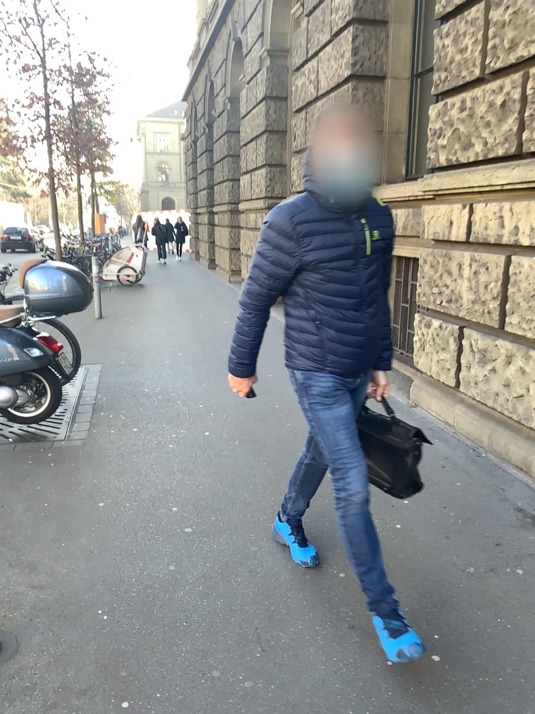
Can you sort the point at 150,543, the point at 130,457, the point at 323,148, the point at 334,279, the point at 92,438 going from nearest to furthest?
the point at 323,148
the point at 334,279
the point at 150,543
the point at 130,457
the point at 92,438

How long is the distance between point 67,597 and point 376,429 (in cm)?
138

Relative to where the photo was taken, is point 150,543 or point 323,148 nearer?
point 323,148

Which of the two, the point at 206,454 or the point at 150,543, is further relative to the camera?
the point at 206,454

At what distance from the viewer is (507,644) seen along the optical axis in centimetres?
207

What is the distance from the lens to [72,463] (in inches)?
141

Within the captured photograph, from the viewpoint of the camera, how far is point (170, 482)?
3.30 m

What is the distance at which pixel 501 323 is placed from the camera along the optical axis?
3.59 meters

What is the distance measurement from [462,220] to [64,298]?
8.87 feet

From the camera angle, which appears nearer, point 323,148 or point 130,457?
point 323,148

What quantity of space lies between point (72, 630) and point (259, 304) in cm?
134

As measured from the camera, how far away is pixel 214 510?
299cm

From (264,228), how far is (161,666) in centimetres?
150

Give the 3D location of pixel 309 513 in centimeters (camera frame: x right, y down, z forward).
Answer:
(22, 82, 297)

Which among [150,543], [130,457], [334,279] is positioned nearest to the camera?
[334,279]

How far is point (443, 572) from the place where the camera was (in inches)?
97.7

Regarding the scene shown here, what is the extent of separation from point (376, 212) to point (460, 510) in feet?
5.44

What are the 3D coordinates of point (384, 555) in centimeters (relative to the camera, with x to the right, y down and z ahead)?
(52, 91, 262)

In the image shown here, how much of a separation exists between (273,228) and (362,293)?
1.34 ft

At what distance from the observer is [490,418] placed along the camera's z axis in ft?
12.4

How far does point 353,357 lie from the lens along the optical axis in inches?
85.4

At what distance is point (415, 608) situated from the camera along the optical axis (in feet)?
7.40

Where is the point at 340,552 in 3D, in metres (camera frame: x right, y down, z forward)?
(0.32, 0.89, 2.60)
